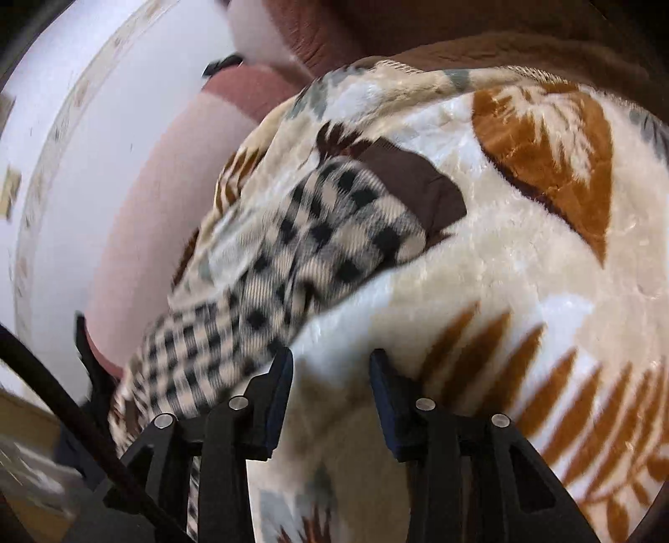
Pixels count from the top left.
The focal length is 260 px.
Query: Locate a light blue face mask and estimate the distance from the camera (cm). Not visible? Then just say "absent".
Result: absent
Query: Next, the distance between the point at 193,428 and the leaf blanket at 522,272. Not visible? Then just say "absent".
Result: about 12.3 cm
